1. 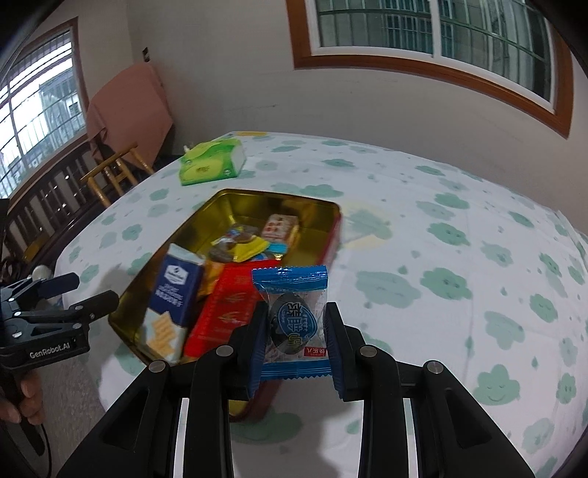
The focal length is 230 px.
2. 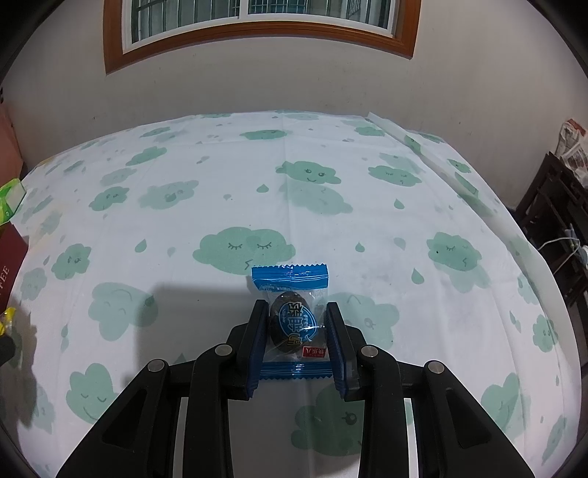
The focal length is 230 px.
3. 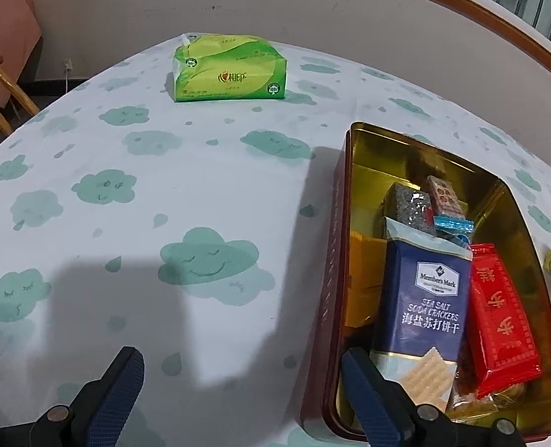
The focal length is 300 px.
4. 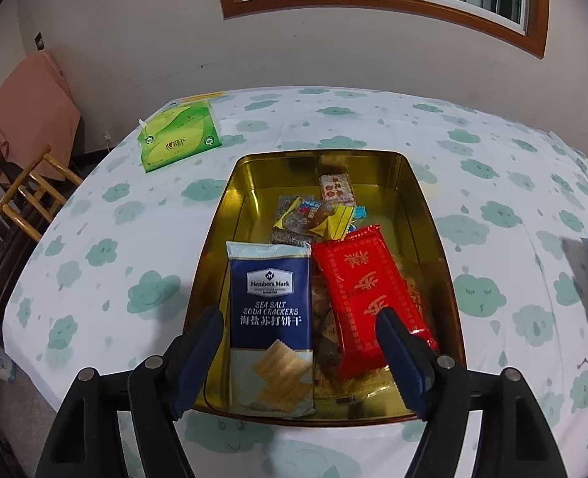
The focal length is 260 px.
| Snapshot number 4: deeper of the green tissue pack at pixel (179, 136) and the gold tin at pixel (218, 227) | the green tissue pack |
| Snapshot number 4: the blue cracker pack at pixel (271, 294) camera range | 6.1 inches |
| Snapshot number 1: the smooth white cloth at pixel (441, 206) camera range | 12.3 inches |
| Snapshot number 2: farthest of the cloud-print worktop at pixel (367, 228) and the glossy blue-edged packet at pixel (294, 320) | the cloud-print worktop |
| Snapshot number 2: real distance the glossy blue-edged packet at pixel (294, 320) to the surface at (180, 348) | 2.8 inches |
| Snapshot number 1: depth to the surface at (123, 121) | 54.8 inches |
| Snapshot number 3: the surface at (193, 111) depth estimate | 12.7 inches |
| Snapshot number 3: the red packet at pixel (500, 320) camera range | 5.8 inches |
